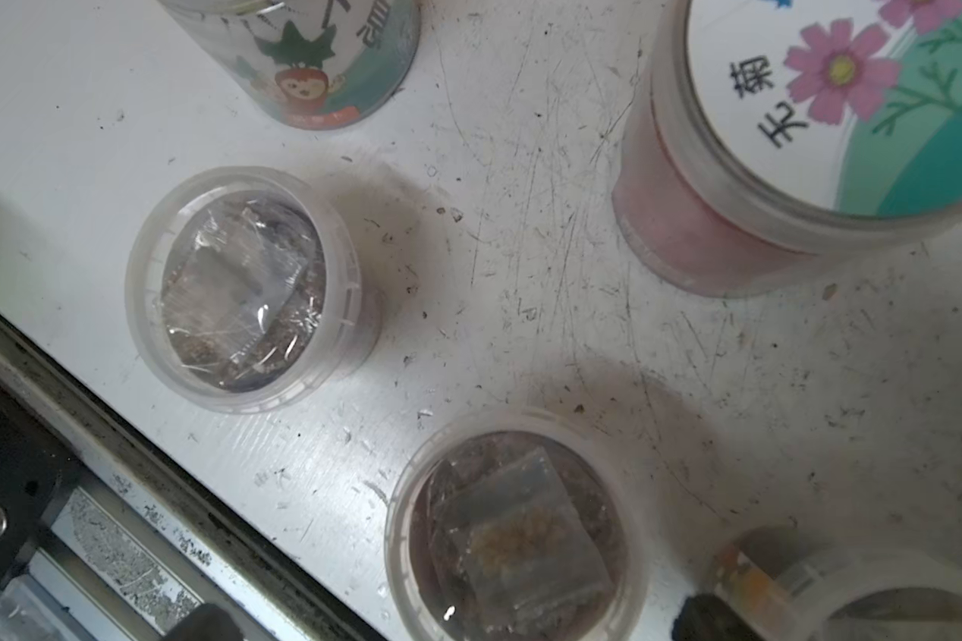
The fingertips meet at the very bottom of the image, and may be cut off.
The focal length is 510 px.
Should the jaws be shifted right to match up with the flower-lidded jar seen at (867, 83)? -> Yes.
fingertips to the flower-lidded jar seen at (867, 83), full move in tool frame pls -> Right by 8.9 cm / up by 8.6 cm / forward by 5.8 cm.
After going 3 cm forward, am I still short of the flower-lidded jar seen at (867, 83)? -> Yes.
